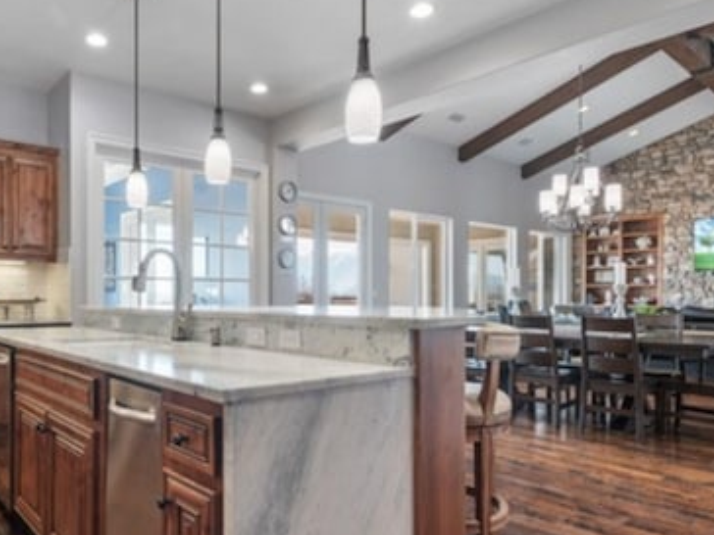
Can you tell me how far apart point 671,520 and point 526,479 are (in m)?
0.77

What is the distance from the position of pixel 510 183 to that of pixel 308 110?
5.50 meters

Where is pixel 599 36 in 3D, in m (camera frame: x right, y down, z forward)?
(1.40, -1.37, 3.85)

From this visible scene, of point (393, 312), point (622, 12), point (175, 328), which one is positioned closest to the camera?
point (393, 312)

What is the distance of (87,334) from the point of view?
3.05 meters

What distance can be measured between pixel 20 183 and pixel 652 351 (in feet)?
17.3

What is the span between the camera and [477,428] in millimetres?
2192

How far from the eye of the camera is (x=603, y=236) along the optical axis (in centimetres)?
1165

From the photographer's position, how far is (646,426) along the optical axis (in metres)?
5.42

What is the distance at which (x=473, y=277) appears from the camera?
31.6 feet

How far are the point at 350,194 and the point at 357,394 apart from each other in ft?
19.3

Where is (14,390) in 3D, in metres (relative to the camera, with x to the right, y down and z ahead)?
(-1.63, 0.59, 2.53)

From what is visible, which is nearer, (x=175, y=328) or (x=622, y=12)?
(x=175, y=328)

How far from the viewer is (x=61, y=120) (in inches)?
183

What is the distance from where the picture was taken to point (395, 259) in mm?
8310

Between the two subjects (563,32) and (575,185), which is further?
(575,185)

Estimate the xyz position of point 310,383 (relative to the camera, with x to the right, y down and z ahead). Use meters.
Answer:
(-0.13, 0.30, 1.50)

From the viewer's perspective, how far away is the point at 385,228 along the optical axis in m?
7.83

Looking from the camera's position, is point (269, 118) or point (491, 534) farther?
point (269, 118)

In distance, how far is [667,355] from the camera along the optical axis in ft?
17.4

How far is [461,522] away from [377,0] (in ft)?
10.3

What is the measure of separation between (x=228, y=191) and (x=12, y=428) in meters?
3.58

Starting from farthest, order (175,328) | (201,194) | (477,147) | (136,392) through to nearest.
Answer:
1. (477,147)
2. (201,194)
3. (175,328)
4. (136,392)
